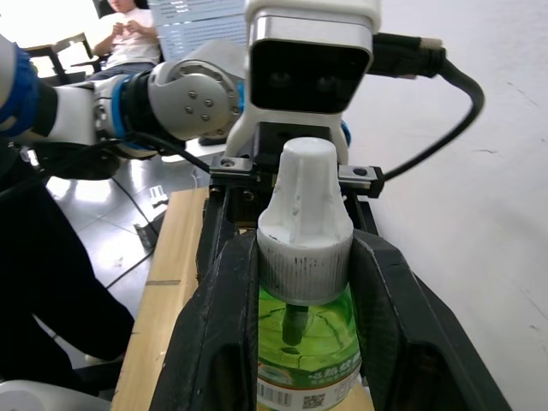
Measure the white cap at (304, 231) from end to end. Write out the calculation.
Physical size ≈ 4.6 cm
Opposite edges: (297, 304), (315, 138)
Size in pixels = √((315 - 297)² + (304 - 138)²) = 167 px
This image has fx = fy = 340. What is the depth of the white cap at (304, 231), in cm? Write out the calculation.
Distance = focal length · physical size / size in pixels = 340 · 4.6 / 167 = 9.4 cm
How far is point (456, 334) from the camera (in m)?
0.062
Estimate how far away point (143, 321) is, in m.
0.385
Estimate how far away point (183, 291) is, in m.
0.416
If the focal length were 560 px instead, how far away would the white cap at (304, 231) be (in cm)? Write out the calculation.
Distance = focal length · physical size / size in pixels = 560 · 4.6 / 167 = 15.4 cm
